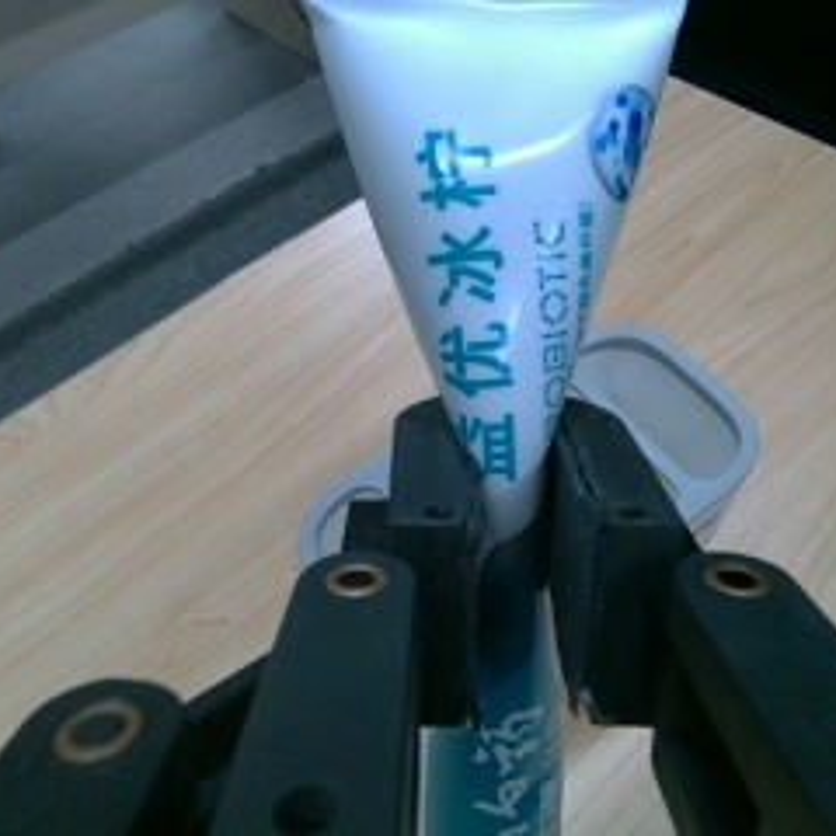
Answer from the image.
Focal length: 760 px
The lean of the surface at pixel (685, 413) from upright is 16°.
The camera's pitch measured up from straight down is 36°.
